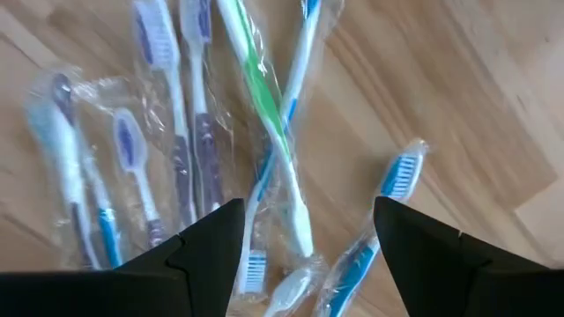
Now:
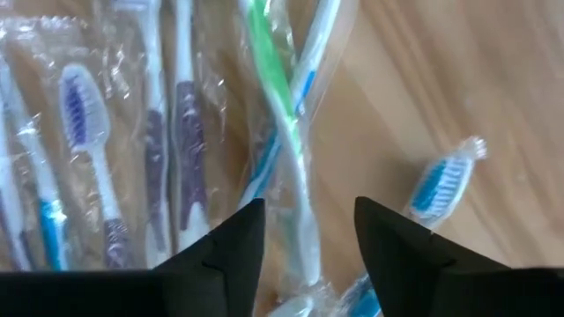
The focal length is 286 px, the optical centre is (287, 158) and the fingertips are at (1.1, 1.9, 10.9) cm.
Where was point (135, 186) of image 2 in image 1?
[171, 193]
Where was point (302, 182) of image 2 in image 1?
[293, 180]
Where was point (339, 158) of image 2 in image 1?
[322, 160]
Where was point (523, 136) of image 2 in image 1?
[463, 131]
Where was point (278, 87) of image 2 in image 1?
[269, 114]
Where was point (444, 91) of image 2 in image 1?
[397, 103]
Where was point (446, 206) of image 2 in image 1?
[404, 191]
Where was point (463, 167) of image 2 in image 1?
[415, 160]
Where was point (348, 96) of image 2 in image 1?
[324, 115]
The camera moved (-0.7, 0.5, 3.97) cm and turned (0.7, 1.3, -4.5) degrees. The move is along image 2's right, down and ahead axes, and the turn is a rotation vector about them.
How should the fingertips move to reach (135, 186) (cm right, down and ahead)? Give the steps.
Same point in image 1: (171, 193)
Lens distortion: small
Corrected for the turn = (171, 193) rotated by (-0.7, -1.3, 4.5) degrees = (161, 187)
Parallax in x = 161 - 135 = 26 px
Pixels from centre = 161 - 287 = -126 px
Depth = (focal length * move right - pixels from centre * move ahead) / parallax = (286 * (-0.7) - (-126) * 3.97) / 26 = (-200.2 - (-500.22)) / 26 = 300.02 / 26 = 11.5 cm
Right of the camera = (x - centre x) * depth / focal length = (135 - 287) * 11.5 / 286 = -6.1 cm
Down from the camera = (y - centre y) * depth / focal length = (186 - 158) * 11.5 / 286 = 1.1 cm
From the fingertips = (right, down, depth) - fingertips = (-6.1, 1.1, 11.5) - (1.1, 1.9, 10.9) = (-7.2, -0.8, 0.6) cm
If I closed now, would that point be between the fingertips? no
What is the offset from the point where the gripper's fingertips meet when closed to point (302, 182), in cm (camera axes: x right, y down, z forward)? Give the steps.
Same point in image 1: (293, 180)
Lens distortion: small
Corrected for the turn = (293, 180) rotated by (-0.7, -1.3, 4.5) degrees = (285, 184)
Parallax in x = 285 - 302 = -17 px
Pixels from centre = 285 - 287 = -2 px
Depth = (focal length * move right - pixels from centre * move ahead) / parallax = (286 * (-0.7) - (-2) * 3.97) / (-17) = (-200.2 - (-7.94)) / (-17) = -192.26 / (-17) = 11.3 cm
Right of the camera = (x - centre x) * depth / focal length = (302 - 287) * 11.3 / 286 = 0.6 cm
Down from the camera = (y - centre y) * depth / focal length = (182 - 158) * 11.3 / 286 = 0.9 cm
From the fingertips = (right, down, depth) - fingertips = (0.6, 0.9, 11.3) - (1.1, 1.9, 10.9) = (-0.5, -1.0, 0.4) cm
If I closed now, would that point be between the fingertips? maybe
